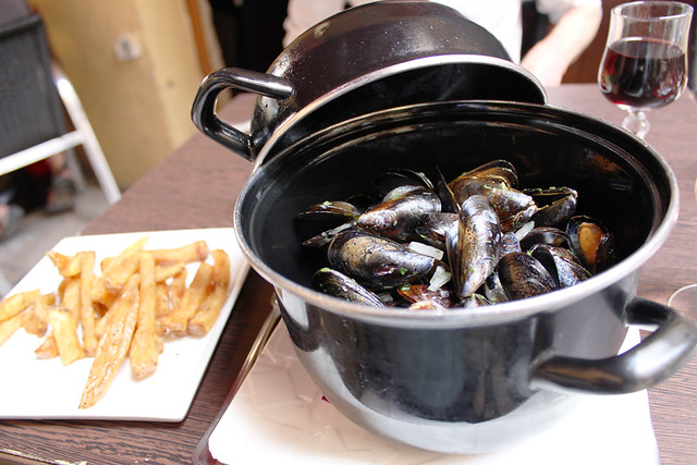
<question>What's the actual width across the open mussel shell seen at (377, 260)? Roughly is fine. Spell it out.</question>
<answer>two centimetres</answer>
<question>depth of the french fry seen at (112, 343)
Roughly is fine. Spell it out.</question>
<answer>thirty-six centimetres</answer>
<question>What is the Euclidean distance between the french fry seen at (112, 343) and the open mussel shell seen at (377, 260)? Roughly is fine. Spell it out.</question>
<answer>sixteen centimetres</answer>
<question>Depth of the open mussel shell seen at (377, 260) from the viewer? Roughly is fine. Spell it out.</question>
<answer>thirty centimetres</answer>
<question>teleop here, will the french fry seen at (112, 343) fit between the pads at 3 centimetres open? Write 1 for yes and 0 for no.</question>
<answer>1</answer>
